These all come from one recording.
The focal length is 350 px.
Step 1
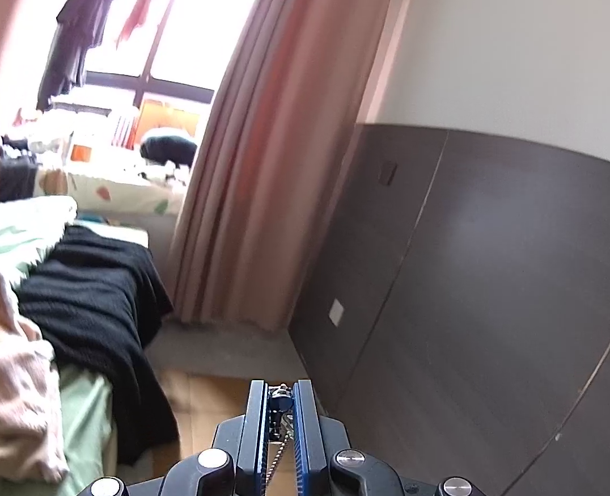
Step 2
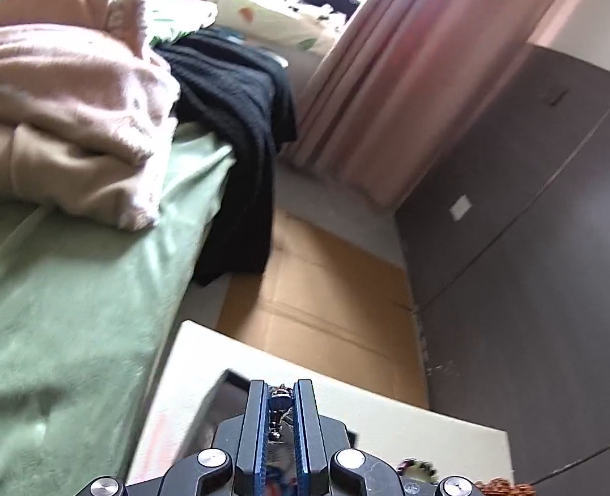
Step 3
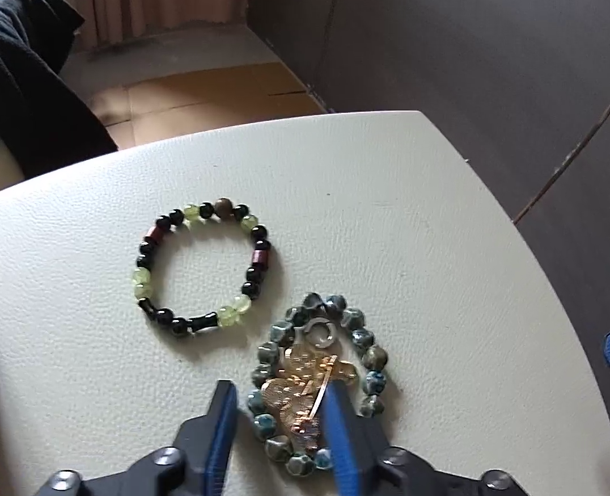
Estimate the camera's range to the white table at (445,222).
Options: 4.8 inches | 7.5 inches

7.5 inches

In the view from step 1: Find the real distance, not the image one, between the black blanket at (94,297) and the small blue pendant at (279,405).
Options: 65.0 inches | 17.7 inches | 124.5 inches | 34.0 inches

34.0 inches

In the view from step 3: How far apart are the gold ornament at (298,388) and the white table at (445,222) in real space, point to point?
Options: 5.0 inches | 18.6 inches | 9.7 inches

5.0 inches

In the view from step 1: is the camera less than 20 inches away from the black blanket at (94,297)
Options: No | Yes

No

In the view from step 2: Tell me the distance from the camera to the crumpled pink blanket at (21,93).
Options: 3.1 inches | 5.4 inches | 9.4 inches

9.4 inches

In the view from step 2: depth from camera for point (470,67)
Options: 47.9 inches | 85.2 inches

47.9 inches

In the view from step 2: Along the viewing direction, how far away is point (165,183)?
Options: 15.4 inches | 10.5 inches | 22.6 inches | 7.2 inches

15.4 inches

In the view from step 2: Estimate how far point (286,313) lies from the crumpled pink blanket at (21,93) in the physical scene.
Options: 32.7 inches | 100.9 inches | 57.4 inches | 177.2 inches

32.7 inches

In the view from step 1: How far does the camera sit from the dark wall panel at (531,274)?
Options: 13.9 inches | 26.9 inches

26.9 inches

